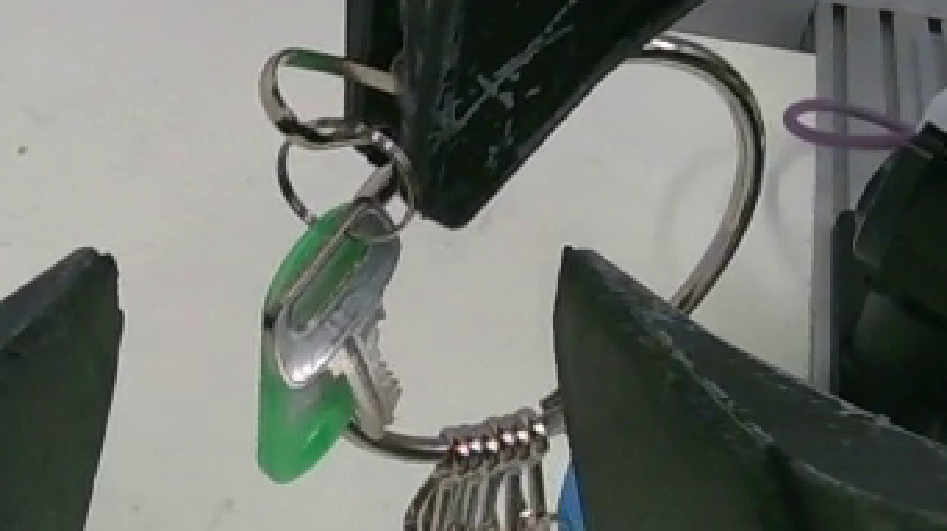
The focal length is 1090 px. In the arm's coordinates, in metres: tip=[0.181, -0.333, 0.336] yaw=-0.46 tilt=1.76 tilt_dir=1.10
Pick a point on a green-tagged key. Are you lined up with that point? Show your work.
Green-tagged key: pixel (323, 373)
Going straight down, the gripper lands at: (340, 273)
Error right in the picture ≈ -0.002 m
Error up in the picture ≈ -0.007 m
Picture right, in the arm's axes = (cos(yaw), sin(yaw)) = (cos(-0.46), sin(-0.46)) = (0.896, -0.444)
Picture up, in the arm's axes = (-sin(yaw), cos(yaw)) = (0.444, 0.896)
Move = error right × picture right + error up × picture up = -0.002 × (0.896, -0.444) + (-0.007) × (0.444, 0.896) = (-0.005, -0.005) m
Target = tip + move = (0.181, -0.333) + (-0.005, -0.005) = (0.176, -0.338) m
Length of the move = √((-0.005)² + (-0.005)²) = 0.007 m
Lined up (within 0.02 m)? 0.007 < 0.02, so yes
